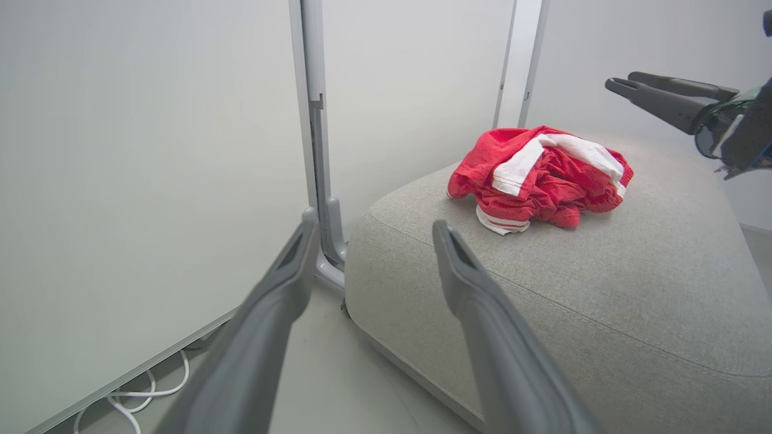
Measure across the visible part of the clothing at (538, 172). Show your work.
Actual size: about 13.2 cm
Opposite edges: (534, 129), (544, 220)
Size in pixels = sqrt((544 - 534)^2 + (220 - 129)^2) = 92 px
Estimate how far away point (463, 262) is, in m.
0.084
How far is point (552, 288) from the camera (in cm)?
33.1
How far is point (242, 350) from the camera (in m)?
0.063
